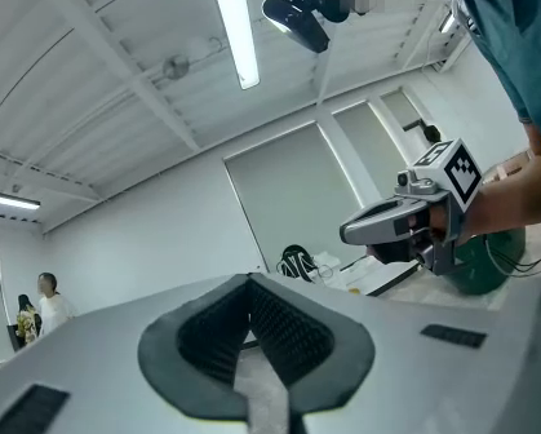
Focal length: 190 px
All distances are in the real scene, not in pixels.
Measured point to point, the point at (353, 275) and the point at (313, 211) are 1.03 m apart.
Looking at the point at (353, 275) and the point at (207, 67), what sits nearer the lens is the point at (207, 67).
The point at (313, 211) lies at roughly 2.74 m from the camera.
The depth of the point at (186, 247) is 2.53 m.
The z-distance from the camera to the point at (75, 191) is 1.98 m.
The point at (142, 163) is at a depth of 2.42 m.
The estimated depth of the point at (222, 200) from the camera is 2.56 m.
